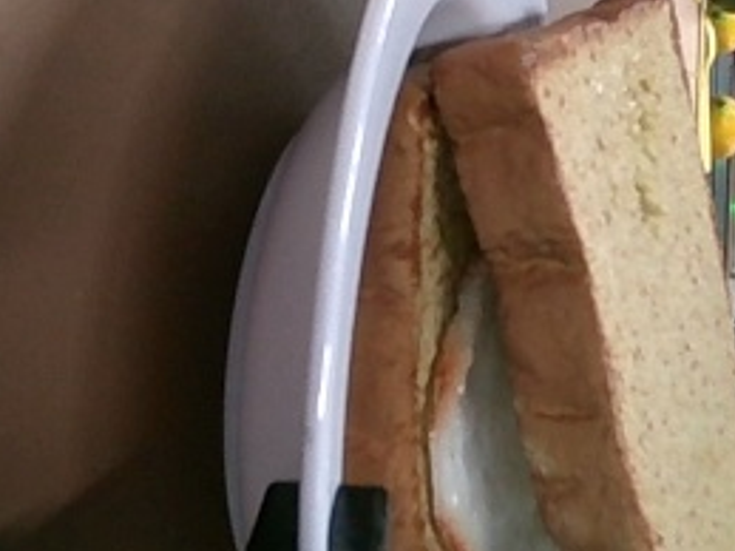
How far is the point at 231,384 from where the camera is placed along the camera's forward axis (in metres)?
0.181

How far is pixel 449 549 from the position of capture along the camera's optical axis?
20.5cm

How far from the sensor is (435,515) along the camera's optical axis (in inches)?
7.89

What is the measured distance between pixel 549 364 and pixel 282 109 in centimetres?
7.4

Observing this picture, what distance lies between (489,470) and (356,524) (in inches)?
2.70

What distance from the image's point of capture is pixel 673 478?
0.222m

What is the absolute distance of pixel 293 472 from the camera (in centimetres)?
16.6

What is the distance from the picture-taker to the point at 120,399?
17.6cm

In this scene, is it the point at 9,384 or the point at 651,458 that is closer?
the point at 9,384

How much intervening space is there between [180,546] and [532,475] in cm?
6.6

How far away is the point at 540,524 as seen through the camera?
0.220m

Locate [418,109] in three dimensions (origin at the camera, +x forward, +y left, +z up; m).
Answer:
(0.190, -0.009, 0.029)

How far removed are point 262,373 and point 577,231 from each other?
61 millimetres

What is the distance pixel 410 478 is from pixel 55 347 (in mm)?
67

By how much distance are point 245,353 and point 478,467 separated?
0.059 meters

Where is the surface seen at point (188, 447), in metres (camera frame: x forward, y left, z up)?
(0.197, 0.031, -0.030)

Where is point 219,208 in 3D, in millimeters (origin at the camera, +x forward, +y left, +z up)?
(201, 27, 12)

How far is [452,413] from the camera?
20.7 centimetres

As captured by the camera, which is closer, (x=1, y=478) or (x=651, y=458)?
(x=1, y=478)

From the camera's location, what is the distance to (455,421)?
0.208m
